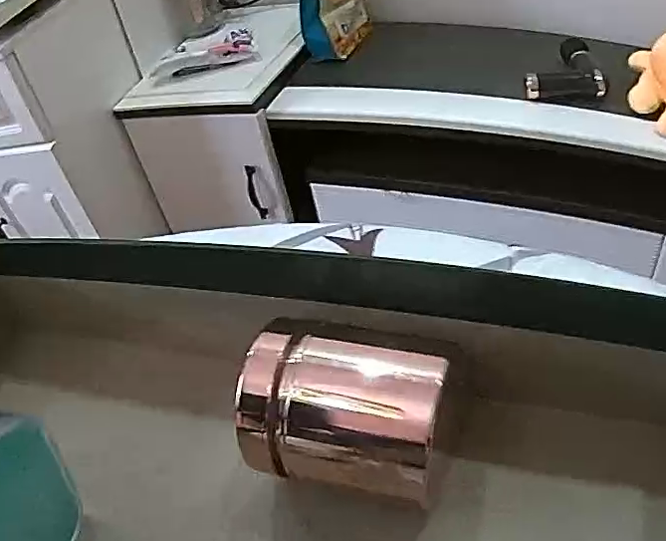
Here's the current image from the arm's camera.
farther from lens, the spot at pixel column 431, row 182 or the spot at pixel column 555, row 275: the spot at pixel column 431, row 182
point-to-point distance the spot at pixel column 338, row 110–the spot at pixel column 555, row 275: 29.9 inches
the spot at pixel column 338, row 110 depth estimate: 36.7 inches
